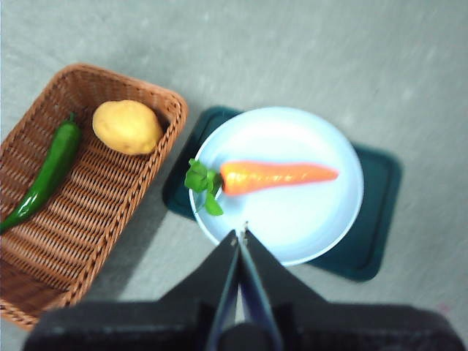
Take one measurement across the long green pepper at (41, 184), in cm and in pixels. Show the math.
Real span: about 13.7 cm
Endpoints: (18, 224), (77, 125)
Apparent span = sqrt((77 - 18)^2 + (224 - 125)^2) = 115 px
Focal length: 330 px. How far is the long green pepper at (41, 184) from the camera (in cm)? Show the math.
Distance from the camera = focal length * real span / apparent span = 330 * 13.7 / 115 = 39.3 cm
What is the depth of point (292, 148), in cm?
41.7
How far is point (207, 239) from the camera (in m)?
0.390
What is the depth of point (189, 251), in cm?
38.5
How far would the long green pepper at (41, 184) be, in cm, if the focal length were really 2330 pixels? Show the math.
Distance from the camera = focal length * real span / apparent span = 2330 * 13.7 / 115 = 277.6 cm
